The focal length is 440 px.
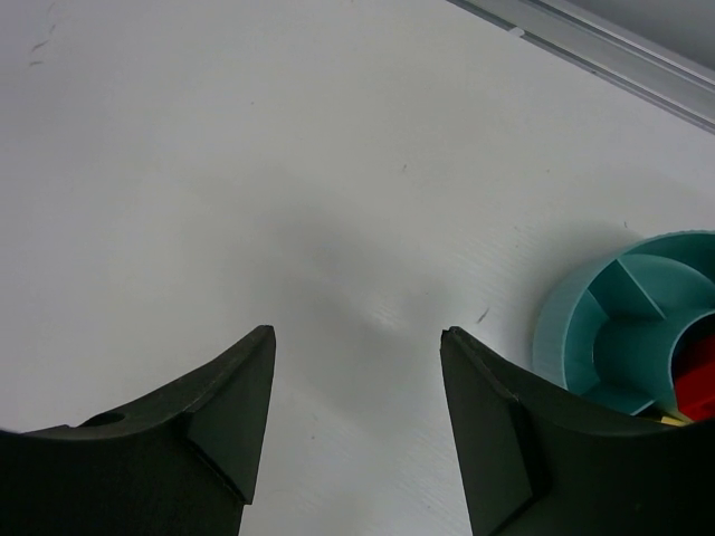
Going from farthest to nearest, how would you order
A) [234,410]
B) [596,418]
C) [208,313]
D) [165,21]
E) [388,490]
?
[165,21]
[208,313]
[388,490]
[234,410]
[596,418]

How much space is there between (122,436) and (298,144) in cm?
33.6

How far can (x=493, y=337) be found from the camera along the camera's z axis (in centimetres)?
33.6

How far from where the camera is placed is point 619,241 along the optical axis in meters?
0.333

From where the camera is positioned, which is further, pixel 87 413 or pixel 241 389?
pixel 87 413

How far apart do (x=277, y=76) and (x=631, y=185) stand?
30.3 centimetres

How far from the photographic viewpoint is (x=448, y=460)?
330 mm

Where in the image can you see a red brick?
(698, 374)

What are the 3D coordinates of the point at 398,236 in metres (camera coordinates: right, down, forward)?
(0.026, -0.030, 0.352)

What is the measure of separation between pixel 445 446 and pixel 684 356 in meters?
0.175

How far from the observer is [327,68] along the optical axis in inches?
14.75

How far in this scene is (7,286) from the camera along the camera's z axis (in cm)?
38.5

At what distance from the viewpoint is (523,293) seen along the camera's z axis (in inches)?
13.27

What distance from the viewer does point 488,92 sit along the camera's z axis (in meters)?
0.357

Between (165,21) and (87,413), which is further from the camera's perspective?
(165,21)

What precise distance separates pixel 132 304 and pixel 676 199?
44.5cm

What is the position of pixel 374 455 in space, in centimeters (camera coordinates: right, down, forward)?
(0.7, 13.9, 33.6)

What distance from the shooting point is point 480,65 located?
36.0cm
